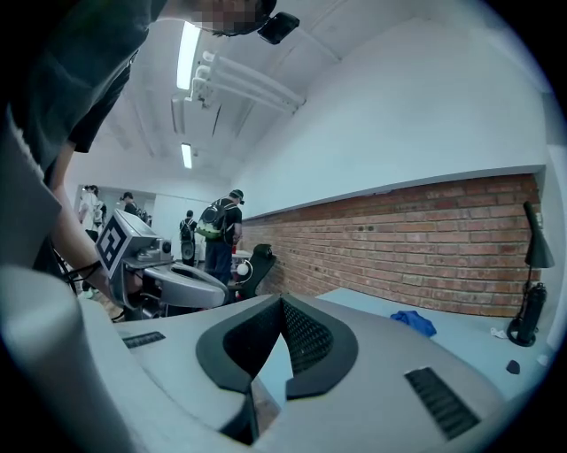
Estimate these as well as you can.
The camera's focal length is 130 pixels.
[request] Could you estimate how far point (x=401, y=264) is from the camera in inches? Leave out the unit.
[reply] 23.7
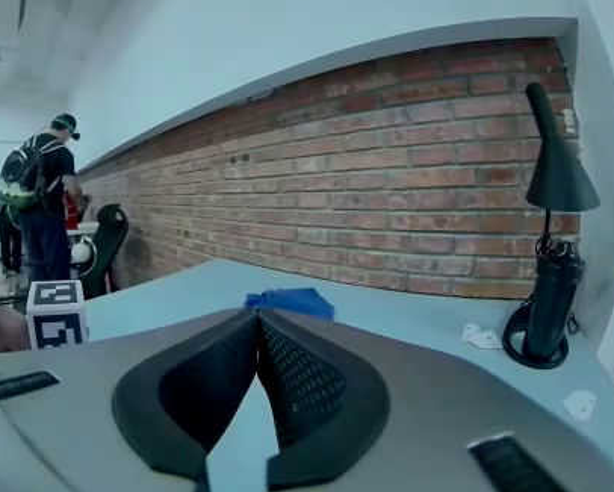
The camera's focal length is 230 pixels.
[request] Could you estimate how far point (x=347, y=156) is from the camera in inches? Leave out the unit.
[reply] 25.5
